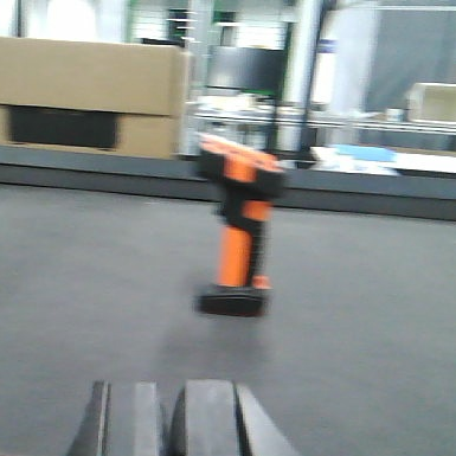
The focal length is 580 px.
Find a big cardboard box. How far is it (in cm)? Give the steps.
Pixel: (126, 88)
Opposite edges: (64, 149), (71, 41)
Apparent size = sqrt((71 - 64)^2 + (149 - 41)^2) = 108 px
True size: about 21.5 cm
Distance = focal length * true size / apparent size = 580 * 21.5 / 108 = 115.5 cm
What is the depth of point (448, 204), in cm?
110.9
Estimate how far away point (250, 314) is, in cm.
61.8
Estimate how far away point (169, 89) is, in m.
1.175
